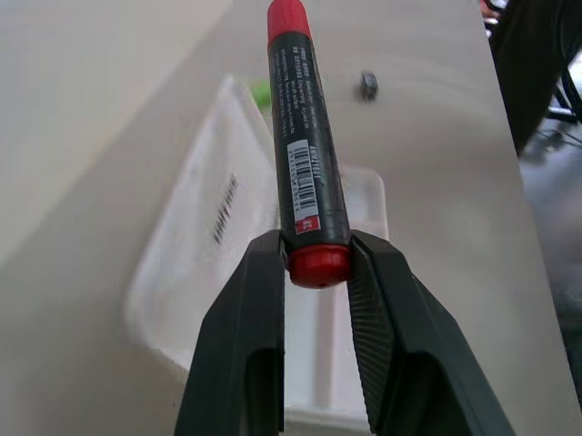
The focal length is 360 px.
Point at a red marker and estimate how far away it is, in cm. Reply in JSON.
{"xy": [312, 206], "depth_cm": 9.8}
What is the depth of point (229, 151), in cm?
21.0
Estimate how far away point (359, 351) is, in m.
0.083
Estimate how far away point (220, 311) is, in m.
0.066
